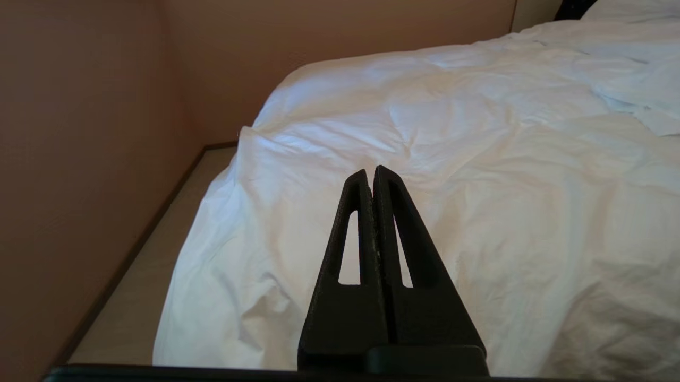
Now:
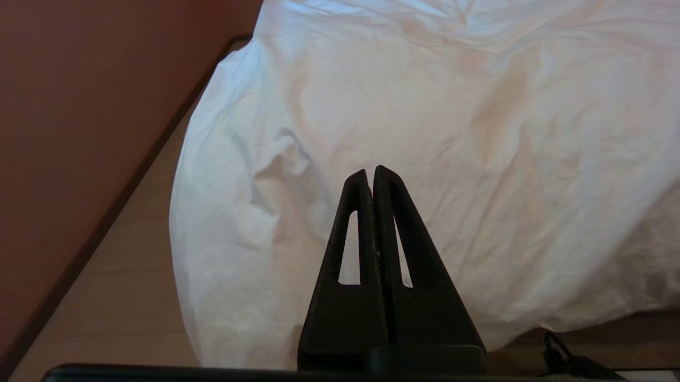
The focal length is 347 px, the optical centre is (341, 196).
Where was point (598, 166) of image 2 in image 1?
[521, 287]
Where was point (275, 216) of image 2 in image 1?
[261, 351]
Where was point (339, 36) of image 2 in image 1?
[308, 181]
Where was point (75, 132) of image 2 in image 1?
[46, 255]
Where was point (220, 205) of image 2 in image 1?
[209, 342]
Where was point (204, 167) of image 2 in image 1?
[194, 306]
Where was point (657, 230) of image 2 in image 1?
[575, 337]
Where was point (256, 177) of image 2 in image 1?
[243, 315]
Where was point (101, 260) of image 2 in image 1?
out of view
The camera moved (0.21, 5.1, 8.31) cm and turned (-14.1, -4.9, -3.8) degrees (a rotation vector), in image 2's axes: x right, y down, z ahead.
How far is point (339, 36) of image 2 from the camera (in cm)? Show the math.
Same point in image 1: (308, 181)
Lens distortion: small
With the camera's turn undone = (308, 181) rotated by (14.1, 4.9, 3.8) degrees = (341, 92)
Shift in y = 92 − 36 = 56 px
Pixels from centre = 92 − 196 = -104 px
Depth = (focal length × move down − pixels from centre × move ahead) / shift = (347 × 5.1 − (-104) × 8.31) / 56 = (1769.7 − (-864.24)) / 56 = 2633.94 / 56 = 47.0 cm
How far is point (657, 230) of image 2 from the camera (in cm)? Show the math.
Same point in image 1: (575, 337)
Lens distortion: small
With the camera's turn undone = (575, 337) rotated by (14.1, 4.9, 3.8) degrees = (594, 266)
Shift in x = 594 − 657 = -63 px
Pixels from centre = 594 − 341 = 253 px
Depth = (focal length × move right − pixels from centre × move ahead) / shift = (347 × 0.21 − 253 × 8.31) / (-63) = (72.87 − 2102.43) / (-63) = -2029.56 / (-63) = 32.2 cm
